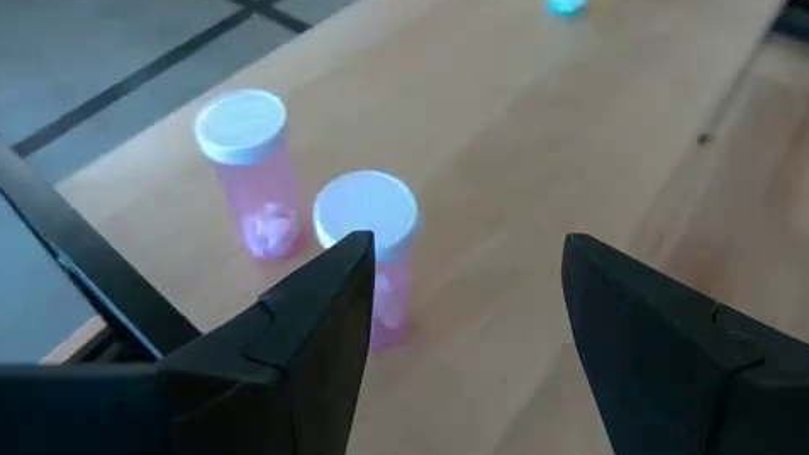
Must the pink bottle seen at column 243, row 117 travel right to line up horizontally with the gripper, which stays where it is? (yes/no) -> yes
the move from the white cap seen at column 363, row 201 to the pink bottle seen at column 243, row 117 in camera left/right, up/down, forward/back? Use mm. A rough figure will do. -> left: 38 mm, up: 23 mm and forward: 18 mm
